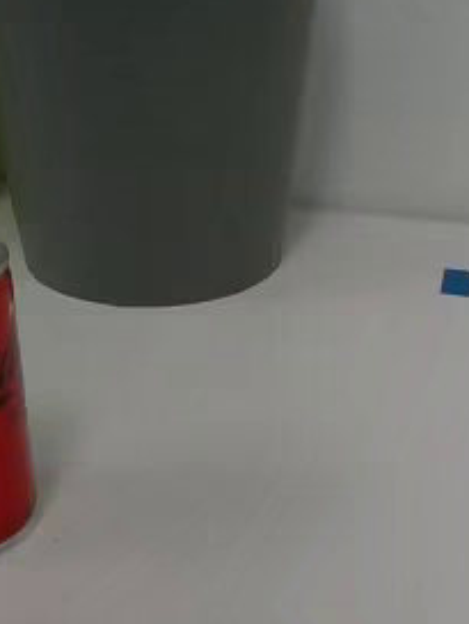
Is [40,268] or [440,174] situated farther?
[440,174]

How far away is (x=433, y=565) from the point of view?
12.34 inches

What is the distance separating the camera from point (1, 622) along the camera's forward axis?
0.290 m

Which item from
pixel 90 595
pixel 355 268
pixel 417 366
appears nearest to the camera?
pixel 90 595

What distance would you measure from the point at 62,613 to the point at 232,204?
0.826 feet

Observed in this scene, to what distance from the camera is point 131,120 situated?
44.4cm

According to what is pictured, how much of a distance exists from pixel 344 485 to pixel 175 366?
0.119 metres

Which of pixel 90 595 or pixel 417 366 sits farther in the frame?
pixel 417 366

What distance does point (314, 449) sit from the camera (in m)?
0.378

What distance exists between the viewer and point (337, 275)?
1.775 ft

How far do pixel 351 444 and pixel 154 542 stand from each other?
0.328 ft

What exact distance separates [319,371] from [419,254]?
6.58 inches

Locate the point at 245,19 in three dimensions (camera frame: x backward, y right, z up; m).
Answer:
(-0.432, 0.006, 0.140)

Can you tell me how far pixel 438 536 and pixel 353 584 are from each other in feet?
0.139

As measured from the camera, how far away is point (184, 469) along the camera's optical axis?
1.195ft

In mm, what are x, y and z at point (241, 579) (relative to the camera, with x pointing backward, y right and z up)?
(-308, 3, -92)

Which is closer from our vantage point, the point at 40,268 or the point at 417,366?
the point at 417,366

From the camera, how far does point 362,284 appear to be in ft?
1.731

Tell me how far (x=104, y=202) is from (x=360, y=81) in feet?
0.730

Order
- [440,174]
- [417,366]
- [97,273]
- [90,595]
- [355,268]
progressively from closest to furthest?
[90,595], [417,366], [97,273], [355,268], [440,174]

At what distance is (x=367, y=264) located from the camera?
55.6cm

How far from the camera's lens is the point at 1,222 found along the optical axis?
24.11 inches

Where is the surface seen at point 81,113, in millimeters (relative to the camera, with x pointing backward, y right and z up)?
(-445, -74, 96)
